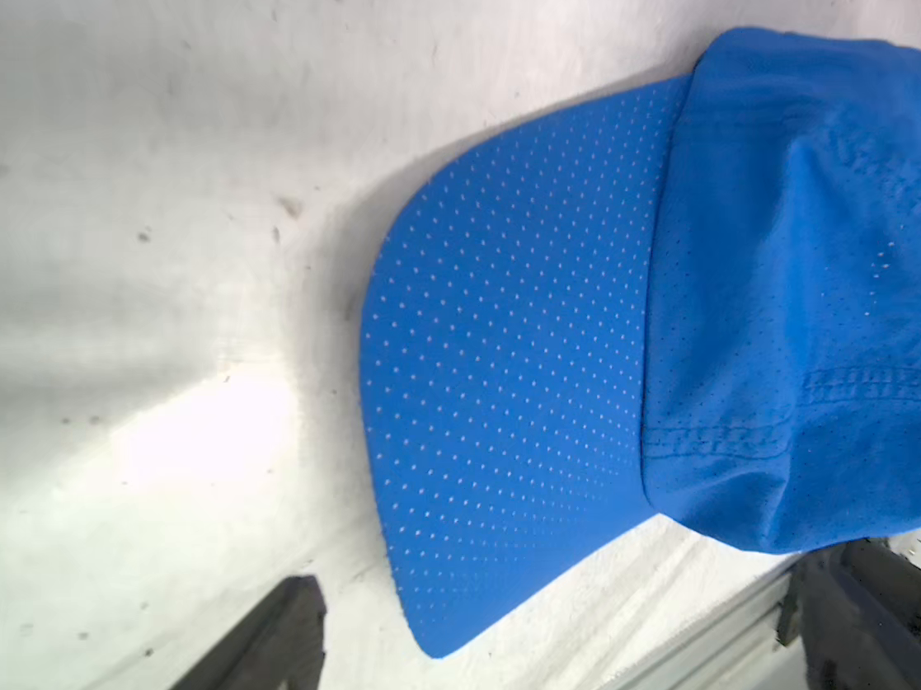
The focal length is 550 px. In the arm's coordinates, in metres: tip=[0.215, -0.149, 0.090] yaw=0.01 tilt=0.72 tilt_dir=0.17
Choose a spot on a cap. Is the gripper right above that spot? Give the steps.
Cap: pixel (719, 299)
Where the gripper would land: (373, 422)
Offset right in the image ≈ 0.099 m
Offset up in the image ≈ 0.014 m
Image right, in the arm's axes = (cos(yaw), sin(yaw)) = (cos(0.01), sin(0.01)) = (1.000, 0.010)
Image up, in the arm's axes = (-sin(yaw), cos(yaw)) = (-0.010, 1.000)
Move = offset right × image right + offset up × image up = 0.099 × (1.000, 0.010) + 0.014 × (-0.010, 1.000) = (0.099, 0.015) m
New position = tip + move = (0.215, -0.149) + (0.099, 0.015) = (0.314, -0.134) m
Distance to move = √(0.099² + 0.015²) = 0.100 m
Lined up (within 0.02 m)? 0.100 ≥ 0.02, so no
